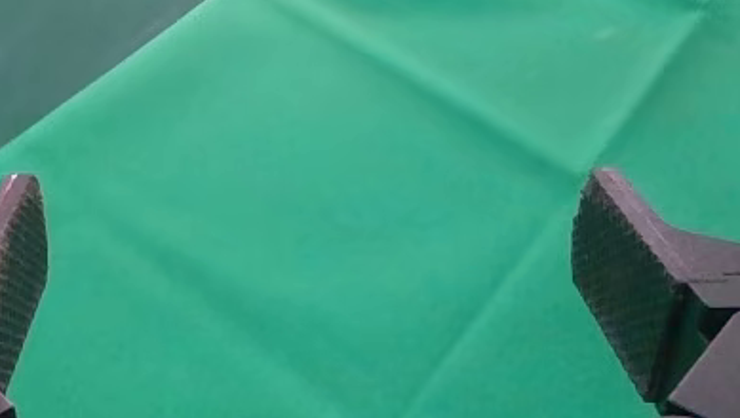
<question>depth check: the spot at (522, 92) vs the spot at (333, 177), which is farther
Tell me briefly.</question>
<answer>The spot at (522, 92), by depth.</answer>
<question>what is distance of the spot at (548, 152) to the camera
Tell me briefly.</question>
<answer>It's about 0.655 metres away.</answer>
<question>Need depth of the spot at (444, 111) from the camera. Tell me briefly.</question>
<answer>Maybe 0.643 metres.</answer>
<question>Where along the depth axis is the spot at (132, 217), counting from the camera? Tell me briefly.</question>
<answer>The spot at (132, 217) sits about 0.528 metres away.</answer>
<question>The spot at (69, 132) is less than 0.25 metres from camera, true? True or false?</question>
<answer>False</answer>
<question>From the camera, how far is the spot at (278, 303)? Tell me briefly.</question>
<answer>That's 0.526 metres.</answer>
